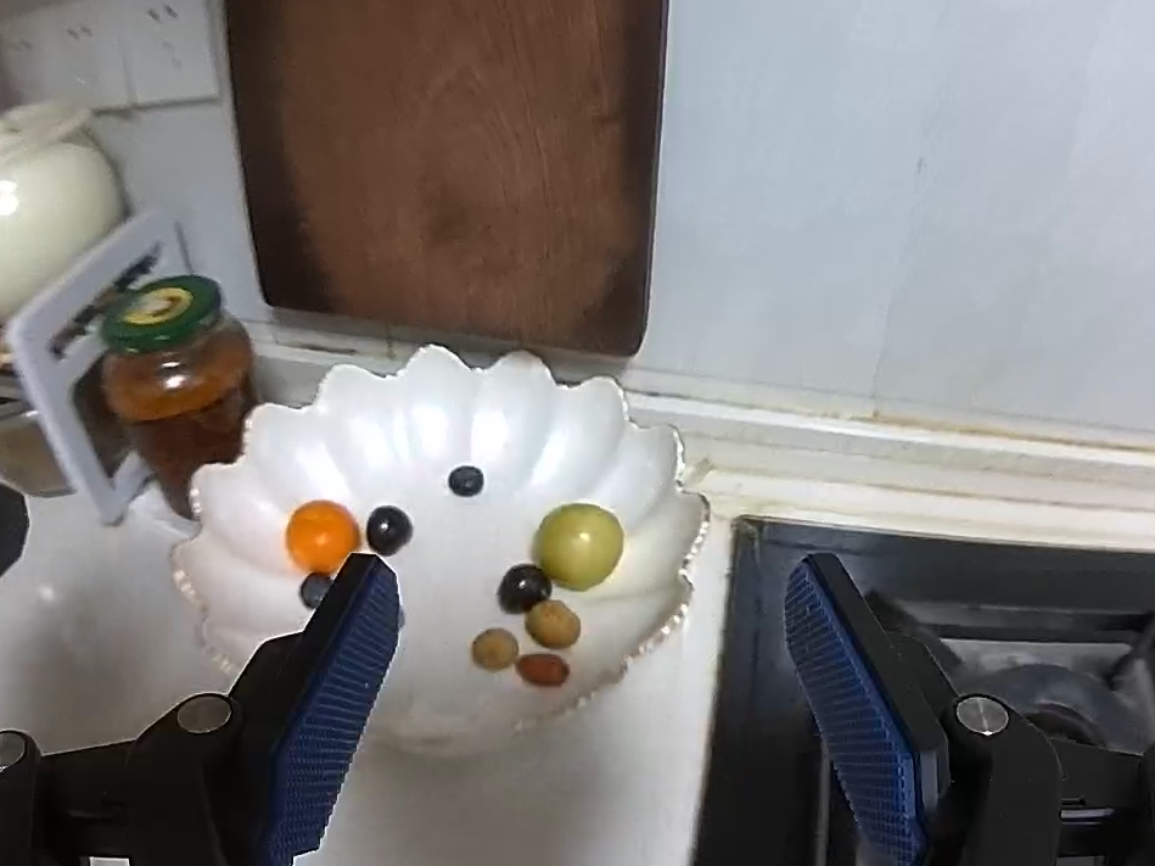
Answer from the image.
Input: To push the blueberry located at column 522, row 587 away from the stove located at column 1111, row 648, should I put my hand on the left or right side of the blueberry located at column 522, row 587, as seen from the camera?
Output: right
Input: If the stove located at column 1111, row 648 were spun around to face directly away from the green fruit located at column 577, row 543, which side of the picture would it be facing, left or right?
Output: right
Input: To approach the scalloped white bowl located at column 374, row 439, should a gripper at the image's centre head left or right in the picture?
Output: left
